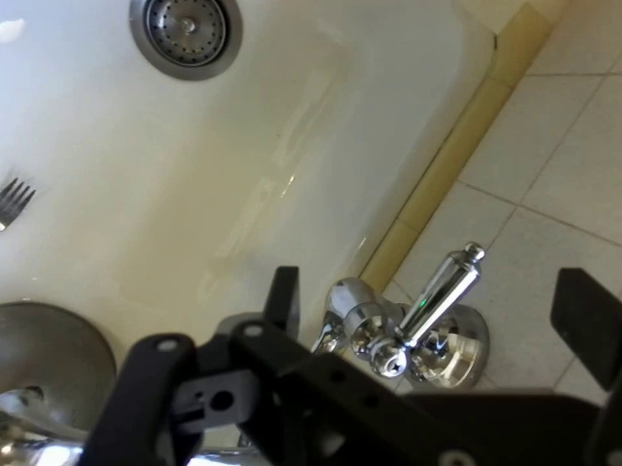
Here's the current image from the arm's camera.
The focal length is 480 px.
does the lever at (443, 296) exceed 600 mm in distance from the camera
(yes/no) no
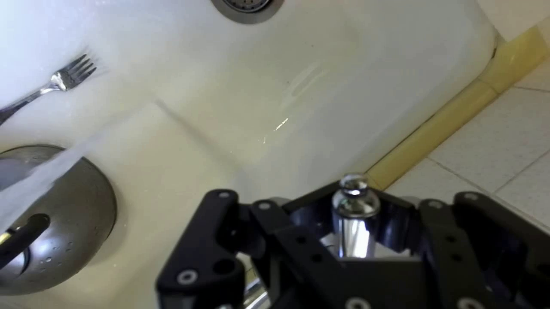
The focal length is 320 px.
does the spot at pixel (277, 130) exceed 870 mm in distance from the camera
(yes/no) no
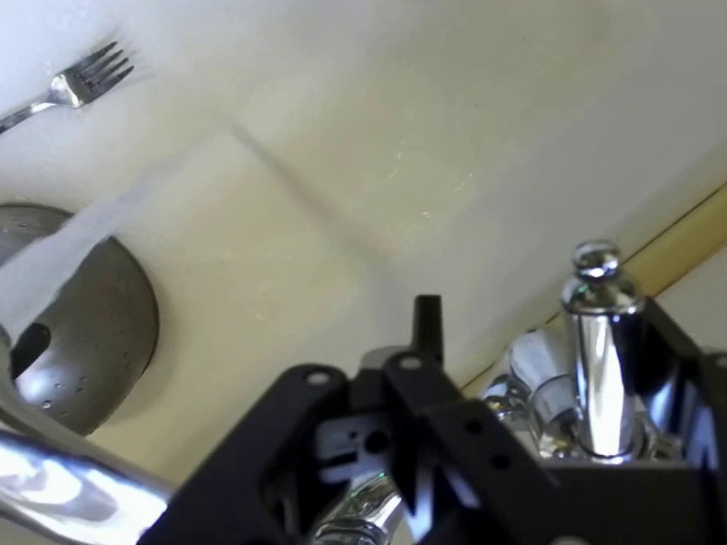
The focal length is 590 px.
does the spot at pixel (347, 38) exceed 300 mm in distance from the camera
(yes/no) yes
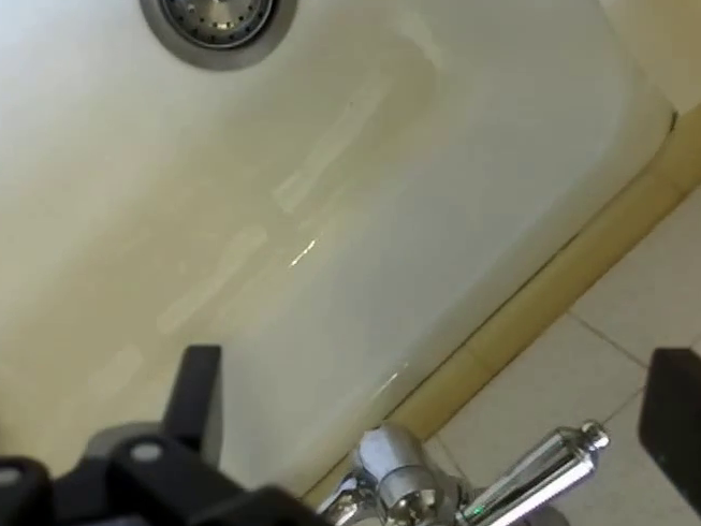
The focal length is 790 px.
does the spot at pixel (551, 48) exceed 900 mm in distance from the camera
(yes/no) no
